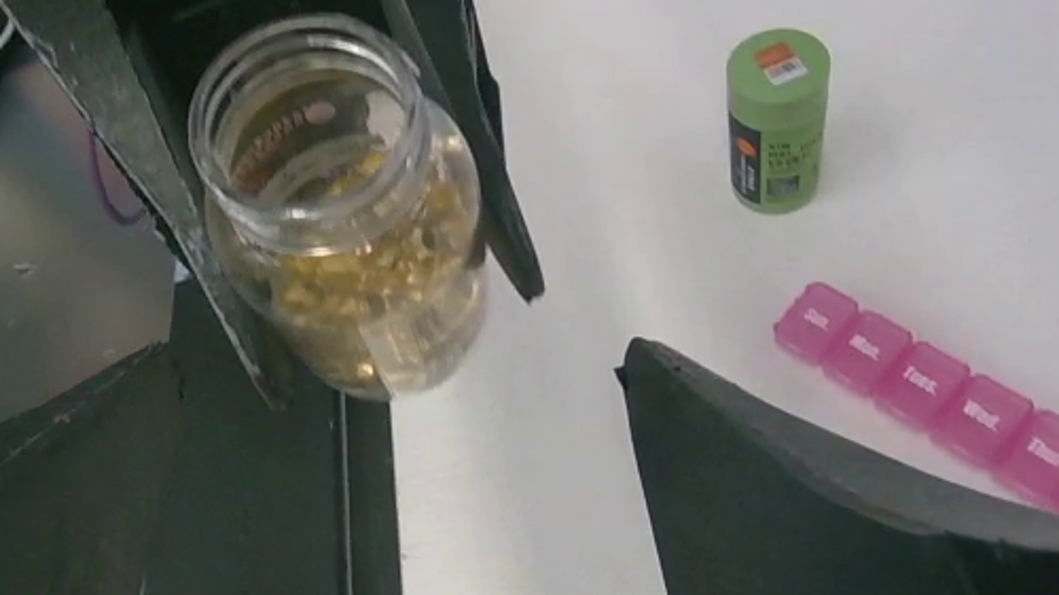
Check whether the green dark-capped bottle measures more than 3 centimetres from side to side.
Yes
How much distance lies between the green dark-capped bottle at (778, 119) and the pink pill organizer at (939, 392), point to point, in centimetres? Just the number.
15.3
